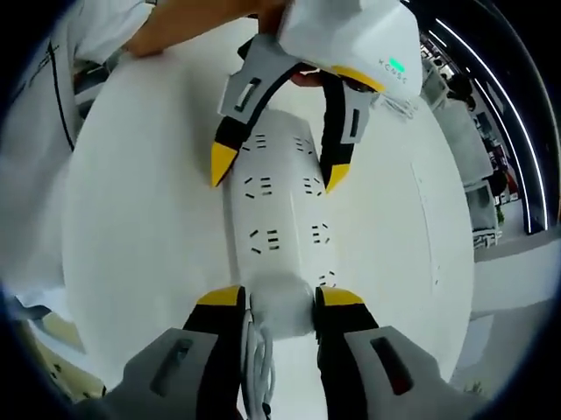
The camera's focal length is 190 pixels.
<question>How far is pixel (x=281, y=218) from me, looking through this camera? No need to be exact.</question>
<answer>6 in.</answer>
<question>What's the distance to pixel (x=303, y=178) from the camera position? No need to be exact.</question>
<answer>6 in.</answer>
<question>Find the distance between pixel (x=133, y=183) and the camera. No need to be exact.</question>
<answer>5 in.</answer>
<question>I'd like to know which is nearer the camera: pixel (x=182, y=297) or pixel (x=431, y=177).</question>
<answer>Pixel (x=182, y=297).</answer>
